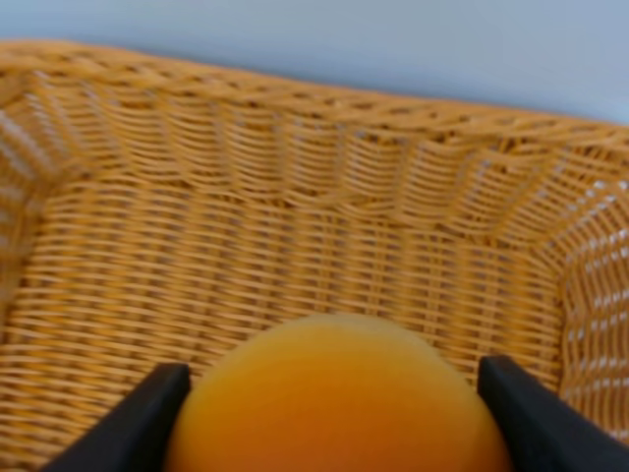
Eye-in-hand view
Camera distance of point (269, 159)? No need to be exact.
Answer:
27 centimetres
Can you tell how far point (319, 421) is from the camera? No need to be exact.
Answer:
9 centimetres
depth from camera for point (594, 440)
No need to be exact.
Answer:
10 centimetres
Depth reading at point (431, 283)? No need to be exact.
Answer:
29 centimetres
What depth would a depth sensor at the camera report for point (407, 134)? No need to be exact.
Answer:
24 centimetres
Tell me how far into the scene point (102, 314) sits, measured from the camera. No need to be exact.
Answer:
28 centimetres
